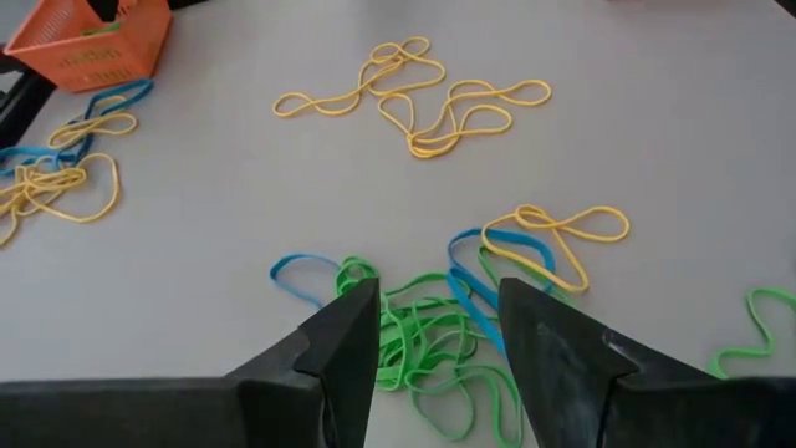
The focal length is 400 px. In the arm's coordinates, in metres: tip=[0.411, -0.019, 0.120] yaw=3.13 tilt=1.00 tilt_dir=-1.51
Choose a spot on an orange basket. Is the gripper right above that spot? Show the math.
Orange basket: pixel (106, 57)
Going straight down, the gripper lands at: (450, 406)
Error right in the image ≈ -0.309 m
Error up in the image ≈ 0.312 m
Image right, in the arm's axes = (cos(yaw), sin(yaw)) = (cos(3.13), sin(3.13)) = (-1.000, 0.012)
Image up, in the arm's axes = (-sin(yaw), cos(yaw)) = (-0.012, -1.000)
Move = error right * image right + error up * image up = -0.309 * (-1.000, 0.012) + 0.312 * (-0.012, -1.000) = (0.305, -0.316) m
New position = tip + move = (0.411, -0.019) + (0.305, -0.316) = (0.716, -0.335) m
Distance to move = sqrt(0.305^2 + (-0.316)^2) = 0.439 m
Lined up (within 0.02 m)? 0.439 >= 0.02, so no
